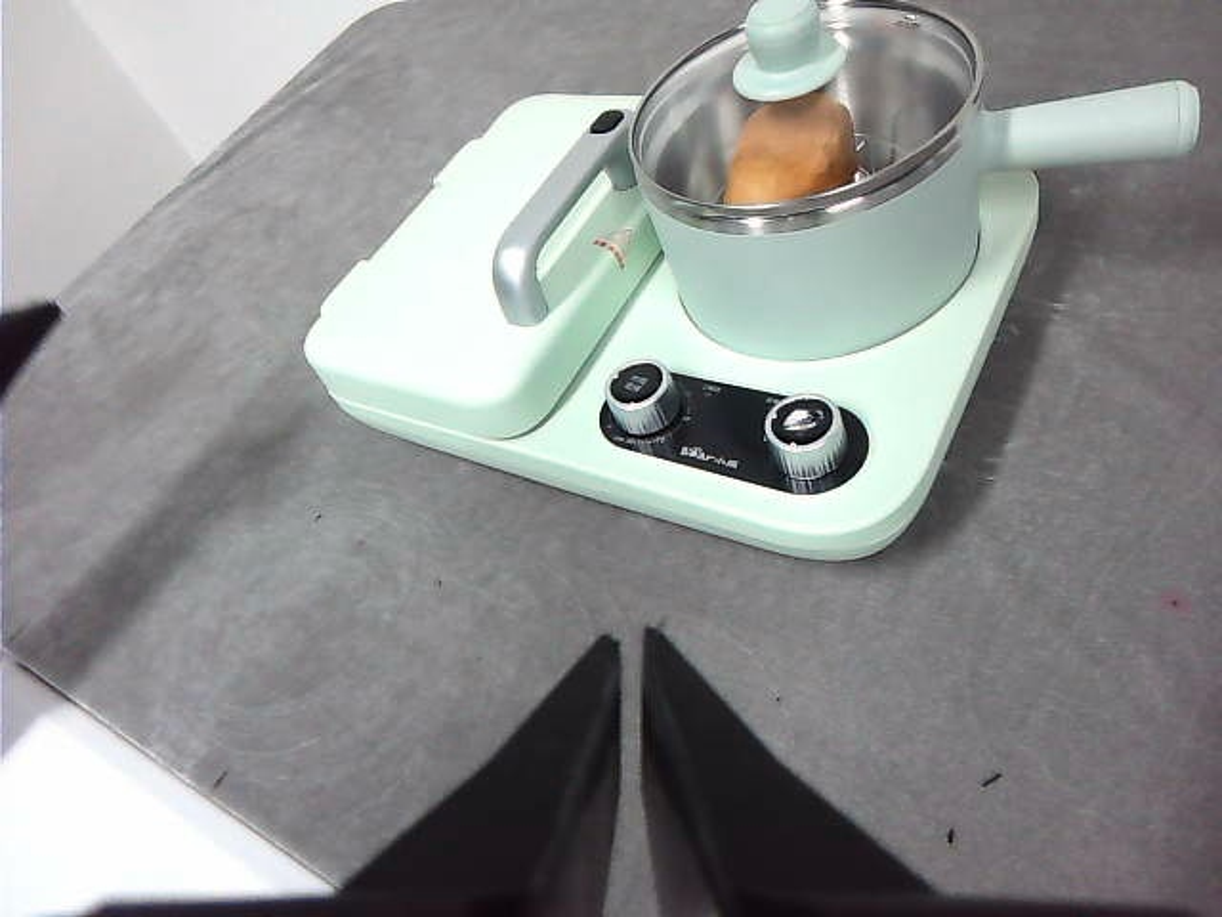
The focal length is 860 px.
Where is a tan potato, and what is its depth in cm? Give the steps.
Location: (795, 151)
Edges: (732, 163), (853, 133)
Size in pixels = √((853 - 732)² + (163 - 133)²) = 125 px
Actual size ≈ 5.5 cm
Depth = focal length × actual size / size in pixels = 860 × 5.5 / 125 = 37.8 cm
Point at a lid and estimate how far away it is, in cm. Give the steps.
Location: (905, 81)
Edges: (633, 146), (981, 87)
Size in pixels = √((981 - 633)² + (146 - 87)²) = 353 px
Actual size ≈ 15.4 cm
Depth = focal length × actual size / size in pixels = 860 × 15.4 / 353 = 37.5 cm
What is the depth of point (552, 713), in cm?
9.7
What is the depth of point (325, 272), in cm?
70.9
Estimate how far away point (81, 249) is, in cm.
144.4
